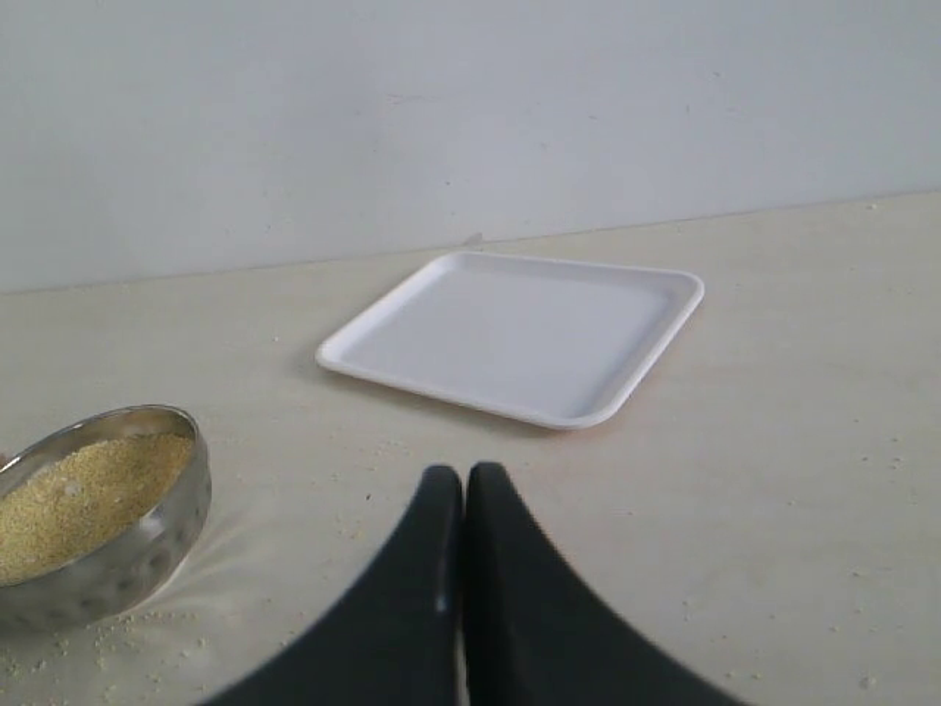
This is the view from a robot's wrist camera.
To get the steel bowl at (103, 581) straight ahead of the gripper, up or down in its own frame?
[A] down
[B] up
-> A
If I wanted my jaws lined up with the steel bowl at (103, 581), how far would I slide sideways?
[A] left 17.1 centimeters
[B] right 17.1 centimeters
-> A
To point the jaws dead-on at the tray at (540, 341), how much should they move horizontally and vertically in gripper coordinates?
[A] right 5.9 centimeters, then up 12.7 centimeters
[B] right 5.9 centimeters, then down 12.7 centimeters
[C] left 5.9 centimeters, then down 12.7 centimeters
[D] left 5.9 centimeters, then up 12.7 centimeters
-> B
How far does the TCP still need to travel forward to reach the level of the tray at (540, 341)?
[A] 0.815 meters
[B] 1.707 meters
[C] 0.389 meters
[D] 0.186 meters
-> C
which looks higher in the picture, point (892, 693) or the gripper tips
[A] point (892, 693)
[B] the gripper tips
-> B
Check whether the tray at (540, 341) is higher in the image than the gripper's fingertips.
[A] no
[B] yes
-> B
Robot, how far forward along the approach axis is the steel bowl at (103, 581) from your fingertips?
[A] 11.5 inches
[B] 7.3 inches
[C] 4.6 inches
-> B
